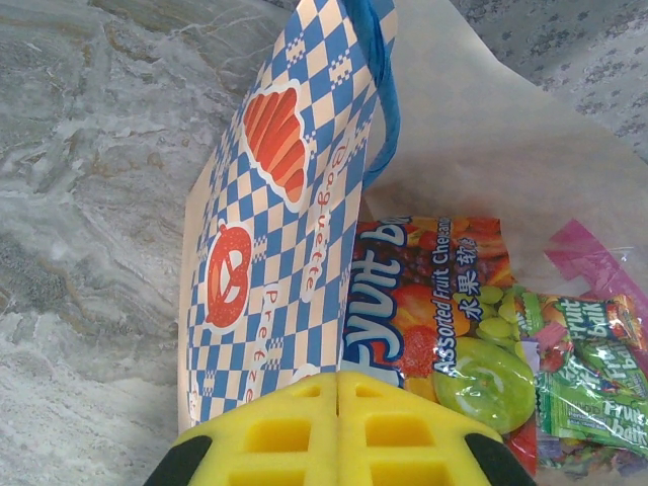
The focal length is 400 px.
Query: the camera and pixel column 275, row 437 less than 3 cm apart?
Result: No
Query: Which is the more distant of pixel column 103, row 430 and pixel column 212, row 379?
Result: Pixel column 103, row 430
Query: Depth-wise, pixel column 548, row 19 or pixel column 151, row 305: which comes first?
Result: Pixel column 151, row 305
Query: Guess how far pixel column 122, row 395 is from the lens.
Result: Roughly 30.1 cm
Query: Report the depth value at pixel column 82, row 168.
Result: Roughly 33.1 cm
